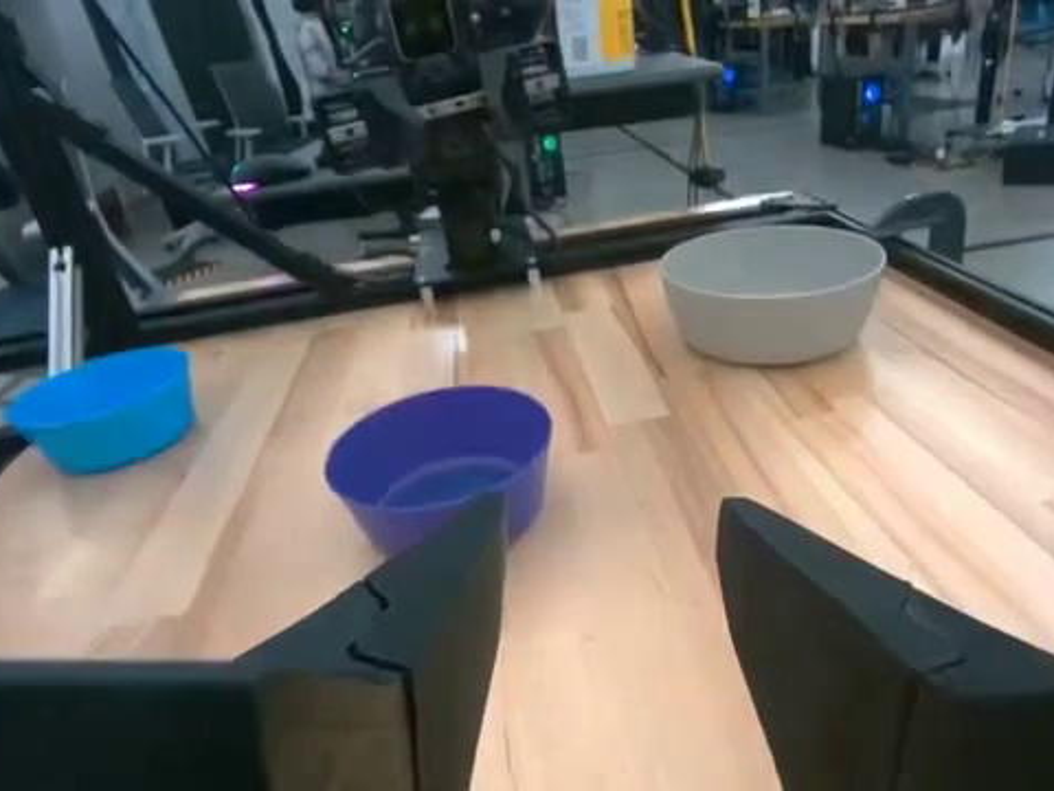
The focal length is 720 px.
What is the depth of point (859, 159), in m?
4.547
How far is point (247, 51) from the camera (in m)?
4.199
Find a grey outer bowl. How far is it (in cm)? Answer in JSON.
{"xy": [776, 326], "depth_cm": 46.0}
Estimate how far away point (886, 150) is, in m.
4.593
